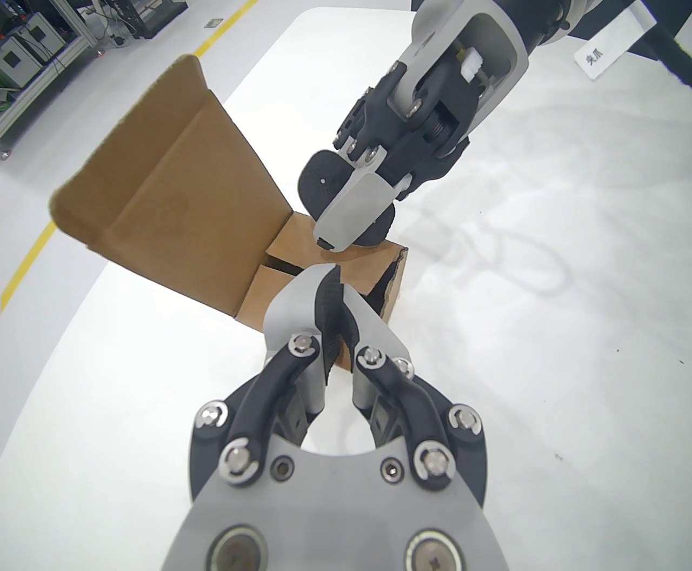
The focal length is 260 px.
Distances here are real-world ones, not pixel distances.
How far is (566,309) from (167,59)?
248.4cm

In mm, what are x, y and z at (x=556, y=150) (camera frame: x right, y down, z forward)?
(226, -142, 250)

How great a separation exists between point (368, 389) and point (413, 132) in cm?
10.1

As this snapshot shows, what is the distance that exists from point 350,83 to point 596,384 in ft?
1.347

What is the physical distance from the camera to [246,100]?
1.121ft

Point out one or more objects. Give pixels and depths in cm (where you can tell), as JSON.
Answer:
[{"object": "white tag", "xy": [613, 45]}, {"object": "carton", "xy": [178, 216], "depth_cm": 10.6}]

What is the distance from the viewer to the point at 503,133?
0.874ft

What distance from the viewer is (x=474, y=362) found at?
202mm

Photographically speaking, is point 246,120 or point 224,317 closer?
point 224,317

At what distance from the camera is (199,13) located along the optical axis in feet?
5.848

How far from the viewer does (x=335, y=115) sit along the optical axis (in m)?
0.310

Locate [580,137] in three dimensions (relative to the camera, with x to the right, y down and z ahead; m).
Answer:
(0.258, -0.160, 0.251)

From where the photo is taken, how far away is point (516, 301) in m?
0.212

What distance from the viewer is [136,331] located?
0.255 meters

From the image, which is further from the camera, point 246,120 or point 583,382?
point 246,120

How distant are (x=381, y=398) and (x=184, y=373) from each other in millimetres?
225

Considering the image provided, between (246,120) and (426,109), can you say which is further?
(246,120)

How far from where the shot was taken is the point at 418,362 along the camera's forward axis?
20.9 cm
